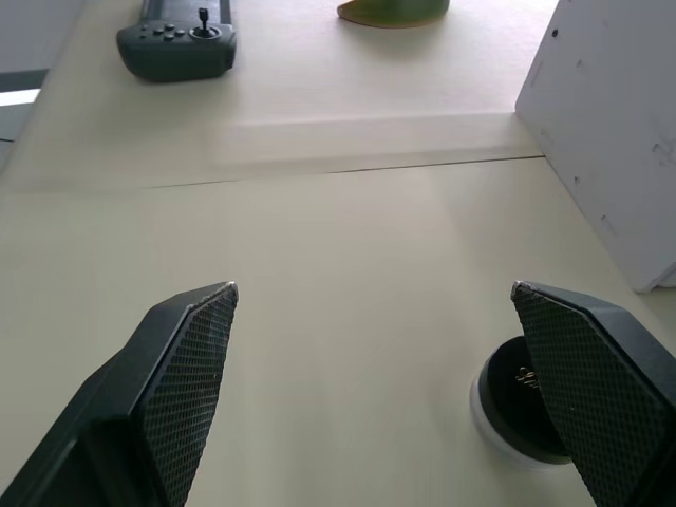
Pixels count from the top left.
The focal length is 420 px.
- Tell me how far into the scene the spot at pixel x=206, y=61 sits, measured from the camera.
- 35.6 cm
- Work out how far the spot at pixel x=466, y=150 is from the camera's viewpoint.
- 32.0 cm
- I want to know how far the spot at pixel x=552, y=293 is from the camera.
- 8.5 cm
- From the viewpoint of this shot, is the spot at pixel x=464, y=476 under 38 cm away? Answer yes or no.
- yes
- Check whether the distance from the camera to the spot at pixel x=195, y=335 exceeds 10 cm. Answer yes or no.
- no
